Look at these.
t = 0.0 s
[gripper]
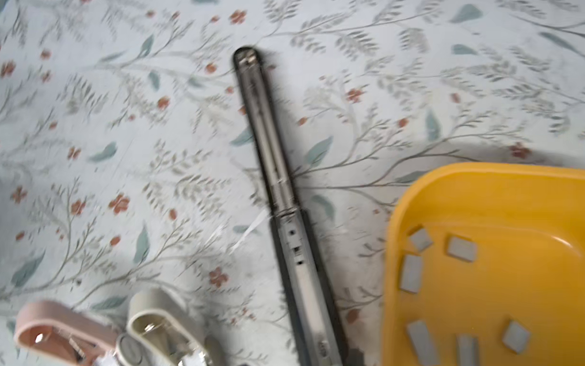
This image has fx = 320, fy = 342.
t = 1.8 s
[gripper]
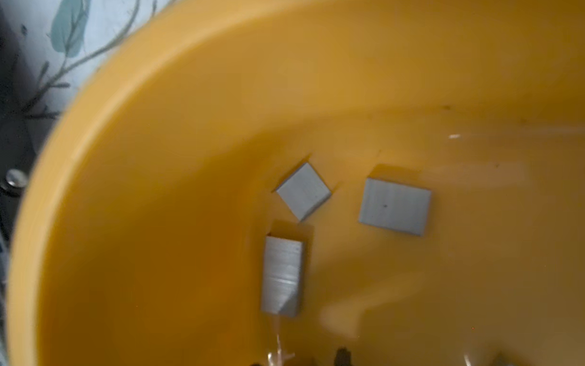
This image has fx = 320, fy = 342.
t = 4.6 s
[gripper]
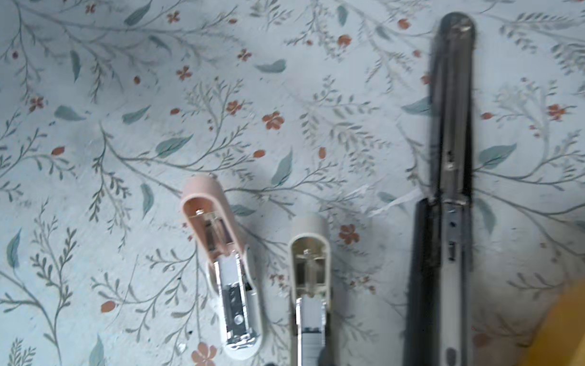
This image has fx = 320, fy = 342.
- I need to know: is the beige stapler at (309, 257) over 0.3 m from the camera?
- No.
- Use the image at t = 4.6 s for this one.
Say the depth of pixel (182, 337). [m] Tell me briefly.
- The camera is separated from pixel (182, 337) by 0.213 m.
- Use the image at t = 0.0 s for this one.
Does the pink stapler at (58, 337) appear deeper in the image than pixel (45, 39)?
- No.
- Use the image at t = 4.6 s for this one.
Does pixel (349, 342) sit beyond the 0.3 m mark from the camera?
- No.
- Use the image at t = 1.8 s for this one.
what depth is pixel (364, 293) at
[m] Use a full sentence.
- The estimated depth of pixel (364, 293) from the camera is 0.098 m.
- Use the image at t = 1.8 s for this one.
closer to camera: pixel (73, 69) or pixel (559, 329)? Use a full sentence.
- For pixel (73, 69) versus pixel (559, 329), closer to the camera is pixel (559, 329).
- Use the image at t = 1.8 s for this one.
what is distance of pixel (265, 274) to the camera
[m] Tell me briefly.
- Pixel (265, 274) has a depth from the camera of 0.100 m.
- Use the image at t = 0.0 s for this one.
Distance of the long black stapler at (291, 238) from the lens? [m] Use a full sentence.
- The long black stapler at (291, 238) sits 0.215 m from the camera.
